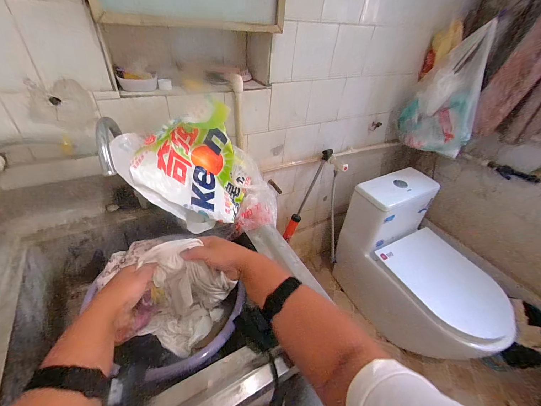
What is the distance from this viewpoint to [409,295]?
936 mm

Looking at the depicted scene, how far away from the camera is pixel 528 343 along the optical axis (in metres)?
0.978

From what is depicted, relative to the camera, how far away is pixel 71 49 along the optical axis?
48.3 centimetres

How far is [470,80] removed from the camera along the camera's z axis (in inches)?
30.59

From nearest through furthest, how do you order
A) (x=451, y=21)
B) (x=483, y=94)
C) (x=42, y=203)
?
(x=42, y=203) → (x=451, y=21) → (x=483, y=94)

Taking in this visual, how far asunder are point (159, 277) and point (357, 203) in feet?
2.715

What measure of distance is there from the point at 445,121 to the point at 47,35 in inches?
44.15

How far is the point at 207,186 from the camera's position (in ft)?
2.016

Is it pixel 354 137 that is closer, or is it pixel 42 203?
pixel 42 203

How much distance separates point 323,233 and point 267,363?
988 mm

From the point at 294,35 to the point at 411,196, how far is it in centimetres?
70.4

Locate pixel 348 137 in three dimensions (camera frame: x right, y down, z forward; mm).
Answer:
(323, -272, 1009)

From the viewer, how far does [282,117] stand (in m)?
0.813

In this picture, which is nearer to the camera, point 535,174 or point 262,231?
point 262,231

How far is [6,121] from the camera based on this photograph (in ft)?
1.641

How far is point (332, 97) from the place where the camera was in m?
0.852

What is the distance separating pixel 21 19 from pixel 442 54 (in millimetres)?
1103

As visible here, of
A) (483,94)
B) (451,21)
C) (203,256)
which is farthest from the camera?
(483,94)

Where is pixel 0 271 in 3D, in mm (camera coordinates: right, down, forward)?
(-516, 132, 466)

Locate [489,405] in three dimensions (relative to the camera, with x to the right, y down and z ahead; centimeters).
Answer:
(90.9, 83.9, 100.9)

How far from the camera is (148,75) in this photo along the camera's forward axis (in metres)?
0.599

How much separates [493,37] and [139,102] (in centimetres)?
102.2

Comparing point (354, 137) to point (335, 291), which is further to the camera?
point (335, 291)
